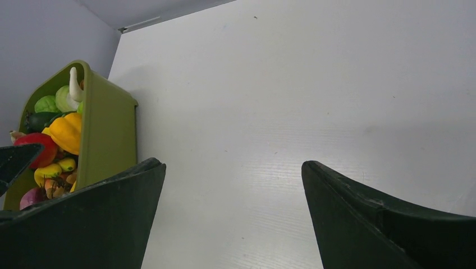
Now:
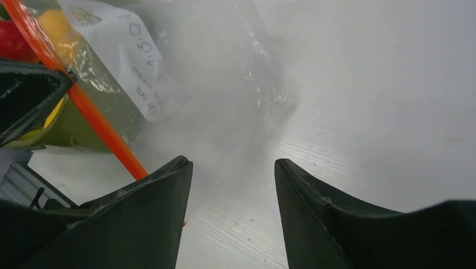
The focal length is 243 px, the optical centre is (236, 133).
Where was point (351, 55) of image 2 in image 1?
[283, 87]
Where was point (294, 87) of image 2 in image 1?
[249, 122]
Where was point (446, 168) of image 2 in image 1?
[371, 152]
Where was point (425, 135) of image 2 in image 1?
[349, 132]
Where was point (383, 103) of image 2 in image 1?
[314, 116]
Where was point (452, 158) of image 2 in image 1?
[373, 143]
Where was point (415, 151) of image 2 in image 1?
[346, 146]
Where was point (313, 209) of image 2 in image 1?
on the gripper
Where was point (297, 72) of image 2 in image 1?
[248, 110]
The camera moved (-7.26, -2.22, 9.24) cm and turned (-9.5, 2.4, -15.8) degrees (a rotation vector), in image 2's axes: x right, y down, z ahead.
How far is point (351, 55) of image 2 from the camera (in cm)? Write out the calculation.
Match in image 1: (283, 87)
Lens distortion: small
Corrected for the turn = (283, 87) rotated by (9.5, -2.4, 15.8) degrees = (291, 59)
Shift in x = 291 - 351 = -60 px
Pixels from centre = 291 - 236 = 55 px
Depth = (focal length × move right - pixels from centre × move ahead) / shift = (243 × (-7.26) - 55 × 9.24) / (-60) = (-1764.18 - 508.2) / (-60) = -2272.38 / (-60) = 37.9 cm
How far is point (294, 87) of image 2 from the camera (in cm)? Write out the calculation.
Match in image 1: (249, 122)
Lens distortion: small
Corrected for the turn = (249, 122) rotated by (9.5, -2.4, 15.8) degrees = (247, 84)
Shift in x = 247 - 294 = -47 px
Pixels from centre = 247 - 236 = 11 px
Depth = (focal length × move right - pixels from centre × move ahead) / shift = (243 × (-7.26) - 11 × 9.24) / (-47) = (-1764.18 - 101.64) / (-47) = -1865.82 / (-47) = 39.7 cm
